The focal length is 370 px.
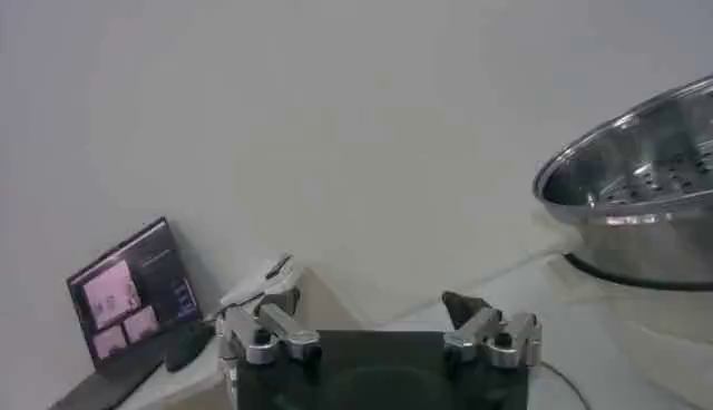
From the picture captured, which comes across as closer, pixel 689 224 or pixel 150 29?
pixel 689 224

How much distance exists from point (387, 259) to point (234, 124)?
424 mm

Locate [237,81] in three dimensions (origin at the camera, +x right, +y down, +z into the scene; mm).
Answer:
(-234, -248, 736)

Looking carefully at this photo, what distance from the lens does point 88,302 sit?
0.91 meters

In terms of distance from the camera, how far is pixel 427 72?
0.66 m

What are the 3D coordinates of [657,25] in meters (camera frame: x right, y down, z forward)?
(0.462, -0.274, 0.556)

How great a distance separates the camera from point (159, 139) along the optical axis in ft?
2.63

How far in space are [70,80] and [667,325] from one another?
1.09m

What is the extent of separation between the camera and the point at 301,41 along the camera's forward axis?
0.69 meters

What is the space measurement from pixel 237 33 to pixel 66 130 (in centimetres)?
48.2

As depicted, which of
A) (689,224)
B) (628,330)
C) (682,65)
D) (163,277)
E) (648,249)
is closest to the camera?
(689,224)

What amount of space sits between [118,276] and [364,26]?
79.3cm

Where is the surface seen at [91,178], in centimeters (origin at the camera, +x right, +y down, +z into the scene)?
(-61.6, -6.3, 85.6)

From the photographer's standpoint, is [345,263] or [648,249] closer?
[648,249]

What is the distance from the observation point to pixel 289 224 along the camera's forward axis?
31.21 inches

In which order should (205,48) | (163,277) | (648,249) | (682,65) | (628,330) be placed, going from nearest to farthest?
(648,249) < (628,330) < (682,65) < (205,48) < (163,277)

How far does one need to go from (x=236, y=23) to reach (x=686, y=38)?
0.75 meters

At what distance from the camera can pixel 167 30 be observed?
2.422ft

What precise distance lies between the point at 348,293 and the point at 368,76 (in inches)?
17.84

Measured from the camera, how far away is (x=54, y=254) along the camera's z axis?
929 millimetres

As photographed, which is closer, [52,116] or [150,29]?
[150,29]

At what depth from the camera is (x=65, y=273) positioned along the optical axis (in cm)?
93.8

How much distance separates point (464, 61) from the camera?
638 millimetres
